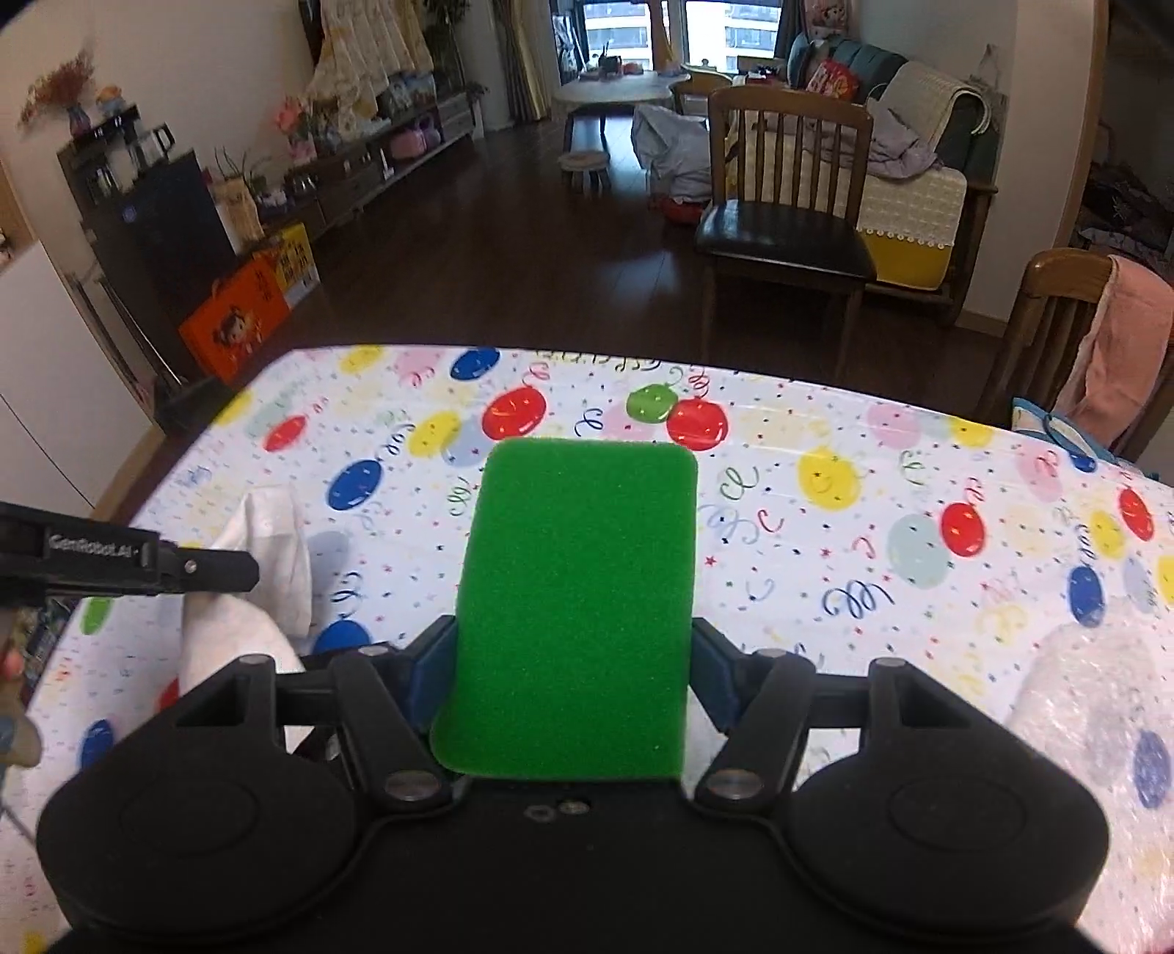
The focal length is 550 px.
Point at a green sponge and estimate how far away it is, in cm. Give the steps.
Pixel: (577, 577)
Edges: (457, 603), (689, 617)
Size in the image = sqrt((689 - 457)^2 + (617 - 603)^2) = 232 px
Real size ≈ 6.0 cm
Depth = focal length * real size / size in the image = 550 * 6.0 / 232 = 14.2 cm
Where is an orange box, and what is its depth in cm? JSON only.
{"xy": [242, 312], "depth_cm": 177.4}
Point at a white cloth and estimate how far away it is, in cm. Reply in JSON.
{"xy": [226, 627], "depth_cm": 18.7}
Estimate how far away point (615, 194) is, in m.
2.38
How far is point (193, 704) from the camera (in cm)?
7.1
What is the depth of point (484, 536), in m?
0.15
